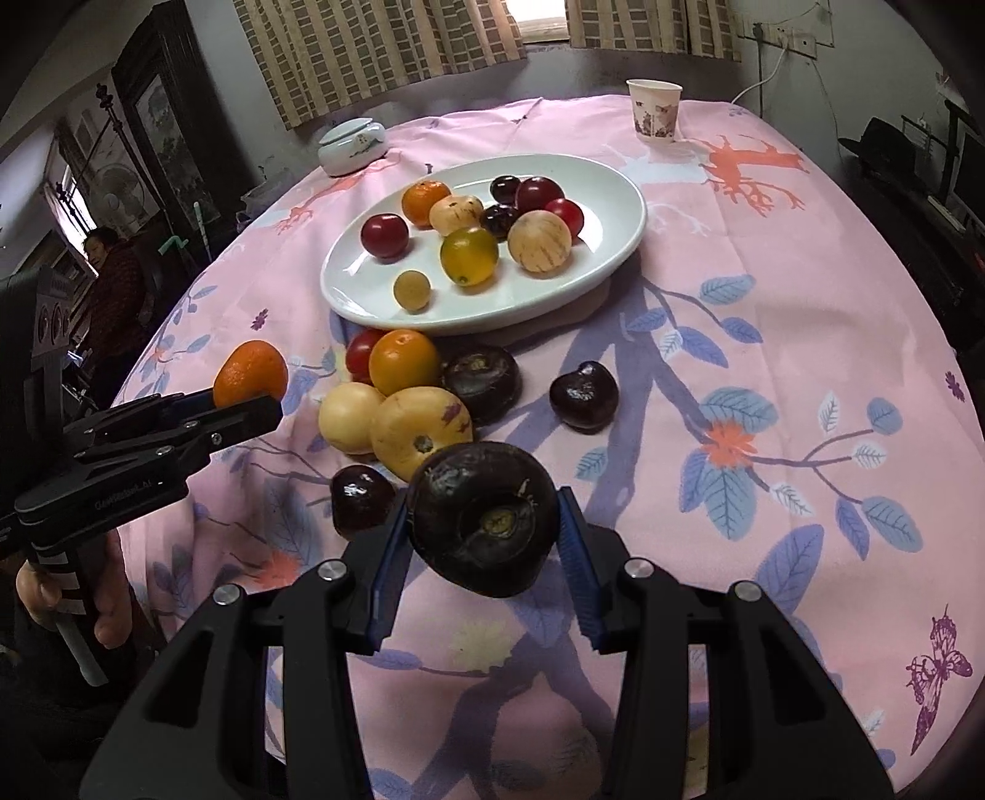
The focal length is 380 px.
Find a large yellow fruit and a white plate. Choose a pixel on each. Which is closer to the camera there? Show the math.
Large yellow fruit: pixel (418, 420), depth ~ 15.6 cm
White plate: pixel (357, 284), depth ~ 28.1 cm
Compare the depths: 15.6 < 28.1
Answer: large yellow fruit
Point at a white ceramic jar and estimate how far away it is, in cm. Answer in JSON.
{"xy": [354, 143], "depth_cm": 51.9}
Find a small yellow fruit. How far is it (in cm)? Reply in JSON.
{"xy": [346, 409], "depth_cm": 17.7}
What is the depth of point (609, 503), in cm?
15.3
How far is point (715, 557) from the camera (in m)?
0.124
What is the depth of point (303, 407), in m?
0.230
